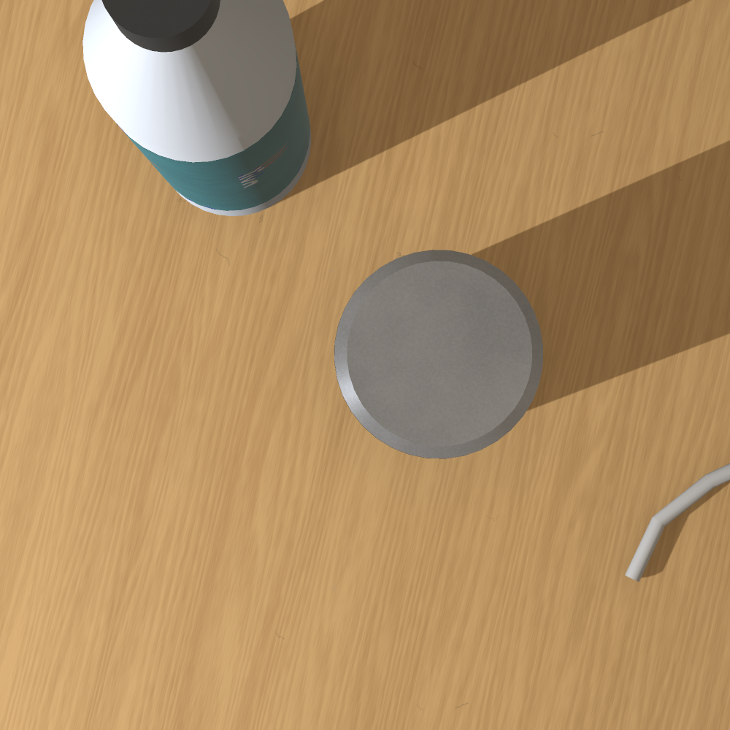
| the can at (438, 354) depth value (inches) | 15 |
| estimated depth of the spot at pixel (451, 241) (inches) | 20 |
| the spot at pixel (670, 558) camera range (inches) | 20 |
